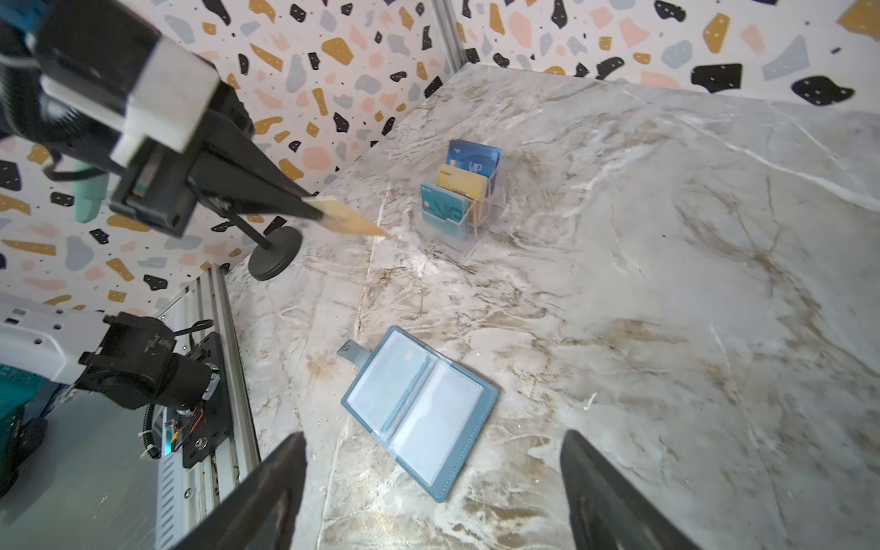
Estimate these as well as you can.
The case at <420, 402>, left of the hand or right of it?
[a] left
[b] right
a
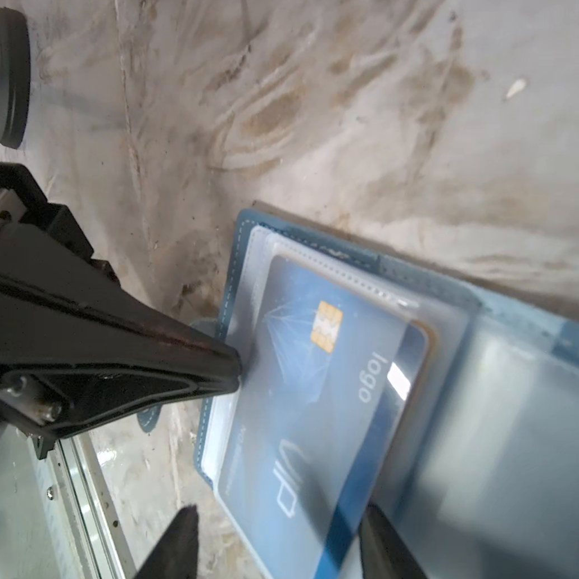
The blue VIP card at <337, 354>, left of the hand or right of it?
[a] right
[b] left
a
